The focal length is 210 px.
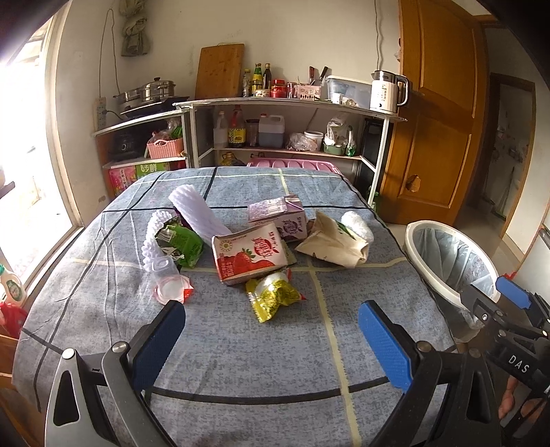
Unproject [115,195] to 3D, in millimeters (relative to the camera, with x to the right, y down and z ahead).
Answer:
(-1136, -323, 1192)

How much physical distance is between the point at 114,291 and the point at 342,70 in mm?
1596

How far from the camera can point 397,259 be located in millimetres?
272

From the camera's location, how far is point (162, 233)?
9.49 inches

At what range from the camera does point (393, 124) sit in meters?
0.968

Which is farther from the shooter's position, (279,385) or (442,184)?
(442,184)

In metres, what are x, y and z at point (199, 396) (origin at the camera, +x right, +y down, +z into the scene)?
(-0.060, 0.127, 0.129)

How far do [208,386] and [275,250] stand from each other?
0.147 m

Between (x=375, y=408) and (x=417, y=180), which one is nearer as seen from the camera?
(x=375, y=408)

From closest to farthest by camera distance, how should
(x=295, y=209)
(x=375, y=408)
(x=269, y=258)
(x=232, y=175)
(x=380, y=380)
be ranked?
(x=375, y=408)
(x=380, y=380)
(x=269, y=258)
(x=295, y=209)
(x=232, y=175)

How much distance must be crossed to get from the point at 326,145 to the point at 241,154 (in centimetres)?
56.7

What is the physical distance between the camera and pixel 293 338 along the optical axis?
18.3 cm

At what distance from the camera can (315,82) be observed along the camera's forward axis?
42.61 inches

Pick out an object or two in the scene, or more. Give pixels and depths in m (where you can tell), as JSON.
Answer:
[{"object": "beige paper bag", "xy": [331, 242], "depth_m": 0.266}, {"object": "yellow-green wrapper", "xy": [275, 299], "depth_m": 0.196}, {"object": "clear plastic cup", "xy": [166, 283]}, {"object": "blue checked cloth", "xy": [240, 360], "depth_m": 0.159}, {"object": "strawberry carton", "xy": [249, 256], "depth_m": 0.217}, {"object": "wooden door", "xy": [443, 113]}]

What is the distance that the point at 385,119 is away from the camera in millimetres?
830

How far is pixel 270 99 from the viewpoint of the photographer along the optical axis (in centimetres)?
81.5

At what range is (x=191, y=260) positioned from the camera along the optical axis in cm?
24.5

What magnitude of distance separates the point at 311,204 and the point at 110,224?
0.391 meters
